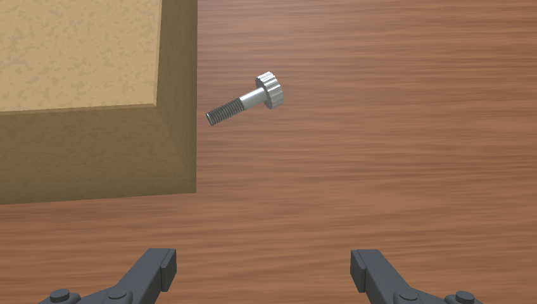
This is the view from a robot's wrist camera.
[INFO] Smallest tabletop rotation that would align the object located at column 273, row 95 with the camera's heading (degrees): 59
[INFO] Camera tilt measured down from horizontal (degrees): 65
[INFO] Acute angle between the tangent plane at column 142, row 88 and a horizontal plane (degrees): 0
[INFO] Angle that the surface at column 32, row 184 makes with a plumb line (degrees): 0
